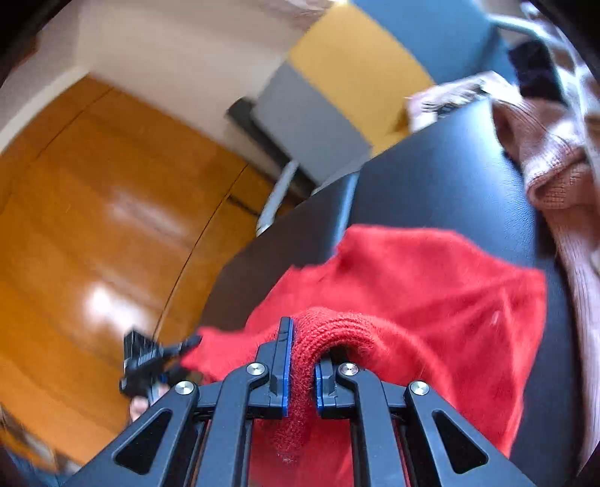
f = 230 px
What's the straight distance from the point at (179,158) over to the point at (318,392)?
[A] 101 cm
[B] 150 cm
Answer:
B
distance the point at (197,233) and the point at (164,97)
[A] 97 cm
[B] 45 cm
Answer:
A
What's the range from the camera to the point at (318,392)?
[A] 4 cm
[B] 7 cm
Answer:
B
